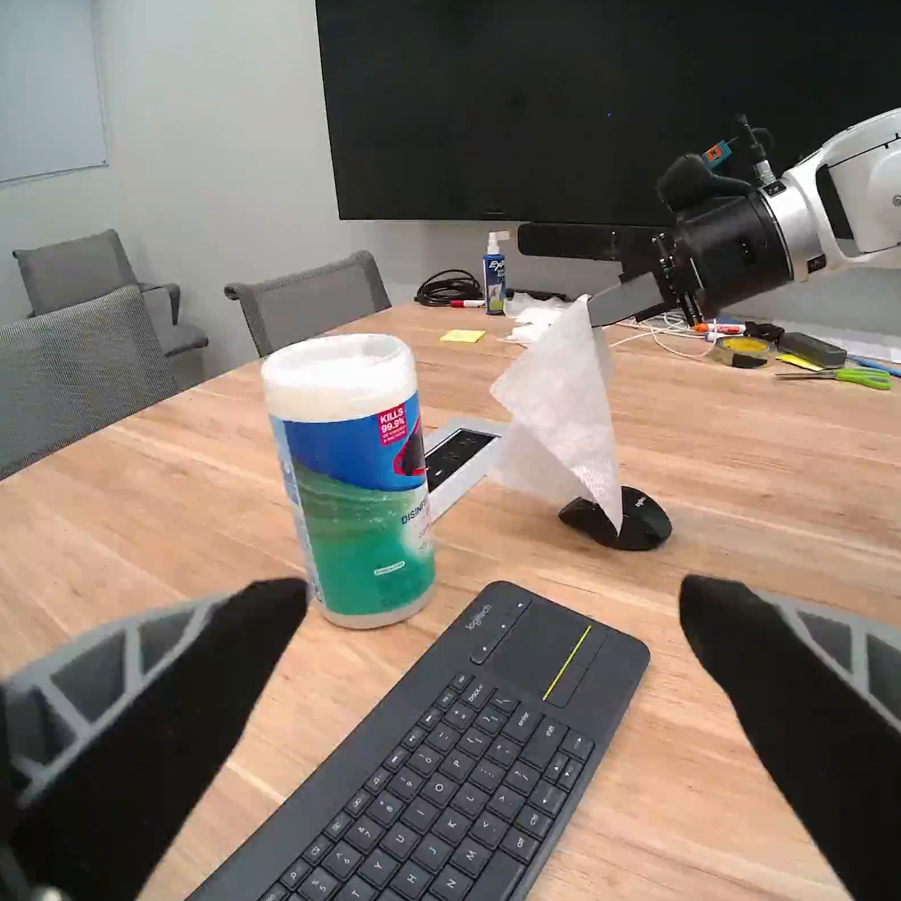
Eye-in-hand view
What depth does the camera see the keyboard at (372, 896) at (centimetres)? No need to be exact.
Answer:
25
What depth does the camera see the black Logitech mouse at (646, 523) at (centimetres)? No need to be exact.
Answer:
51
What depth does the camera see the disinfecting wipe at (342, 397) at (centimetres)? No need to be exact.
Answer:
35
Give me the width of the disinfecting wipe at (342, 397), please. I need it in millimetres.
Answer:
98
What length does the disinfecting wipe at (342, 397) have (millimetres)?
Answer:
224
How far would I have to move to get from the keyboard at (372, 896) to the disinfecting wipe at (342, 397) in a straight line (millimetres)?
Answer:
276
